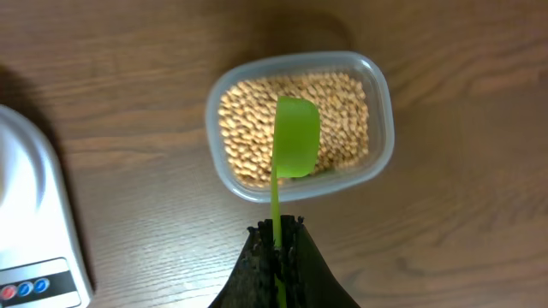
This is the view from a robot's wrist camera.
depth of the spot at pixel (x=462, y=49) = 334mm
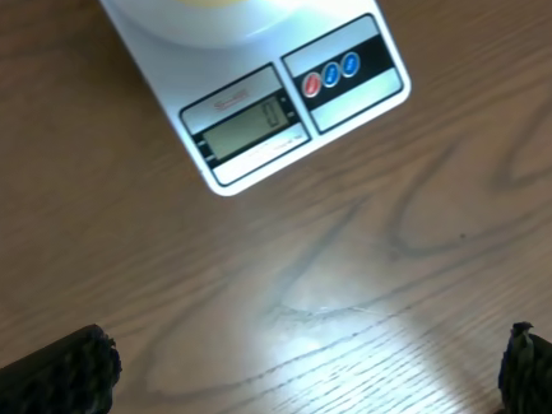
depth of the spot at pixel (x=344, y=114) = 274mm
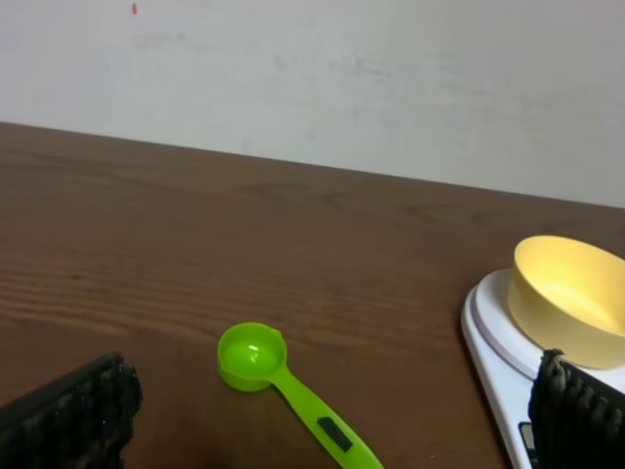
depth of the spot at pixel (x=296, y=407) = 271mm
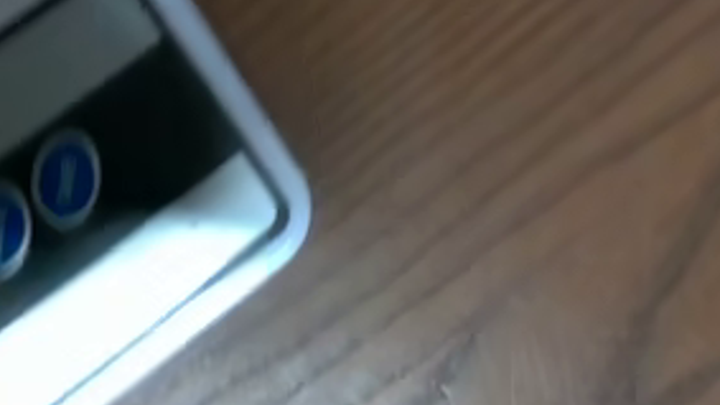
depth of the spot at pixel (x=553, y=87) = 192mm
